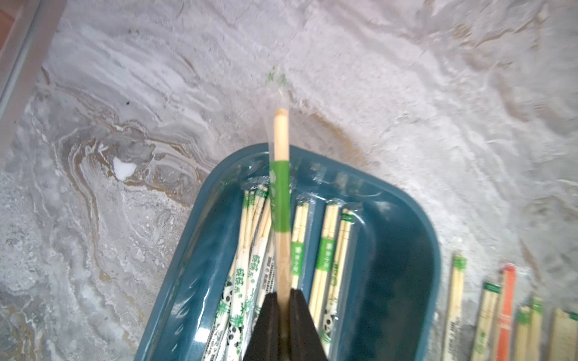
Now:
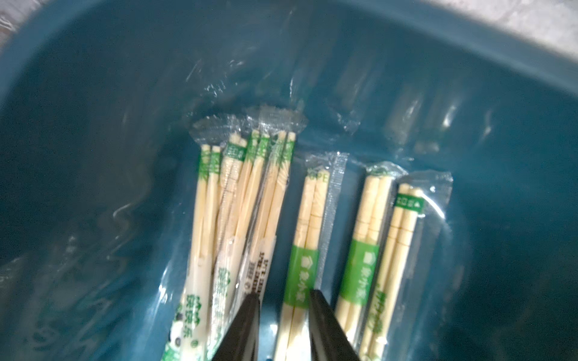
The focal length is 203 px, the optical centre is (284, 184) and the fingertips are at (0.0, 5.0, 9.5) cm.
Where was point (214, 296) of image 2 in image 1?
[250, 270]
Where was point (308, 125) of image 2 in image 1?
[297, 180]
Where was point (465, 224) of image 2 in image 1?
[372, 226]
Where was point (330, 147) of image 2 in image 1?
[308, 190]
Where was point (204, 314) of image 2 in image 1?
[245, 280]
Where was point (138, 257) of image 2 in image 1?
[210, 249]
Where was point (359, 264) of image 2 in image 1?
[324, 250]
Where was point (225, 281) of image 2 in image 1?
[256, 262]
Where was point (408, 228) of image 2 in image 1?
[347, 230]
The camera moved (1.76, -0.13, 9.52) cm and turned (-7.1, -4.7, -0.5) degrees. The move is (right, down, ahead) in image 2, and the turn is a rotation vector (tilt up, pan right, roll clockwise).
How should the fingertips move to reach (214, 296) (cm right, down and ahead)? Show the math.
In image 1: (250, 270)
Lens distortion: small
Corrected for the turn = (250, 270) rotated by (7.1, 4.7, 0.5) degrees = (267, 241)
Shift in y = 241 - 296 = -55 px
Pixels from centre = 241 - 184 = 57 px
Depth = (focal length · move down - pixels from centre · move ahead) / shift = (203 · (-0.13) - 57 · 9.52) / (-55) = (-26.39 - 542.64) / (-55) = -569.03 / (-55) = 10.3 cm
Right of the camera ≈ -3.5 cm
Down from the camera ≈ 5.3 cm
From the fingertips = (right, down, depth) - fingertips = (-3.5, 5.3, 10.3) - (0.0, 5.0, 9.5) = (-3.5, 0.3, 0.8) cm
Between the fingers? maybe
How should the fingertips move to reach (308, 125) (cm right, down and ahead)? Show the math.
In image 1: (297, 180)
Lens distortion: small, but non-square pixels can throw off triangulation
Depth by eye ≈ 9.1 cm
Right of the camera = (x - centre x) · depth / focal length = (308 - 284) · 9.1 / 203 = 1.1 cm
Down from the camera = (y - centre y) · depth / focal length = (125 - 184) · 9.1 / 203 = -2.6 cm
From the fingertips = (right, down, depth) - fingertips = (1.1, -2.6, 9.1) - (0.0, 5.0, 9.5) = (1.1, -7.6, -0.4) cm
Between the fingers? no
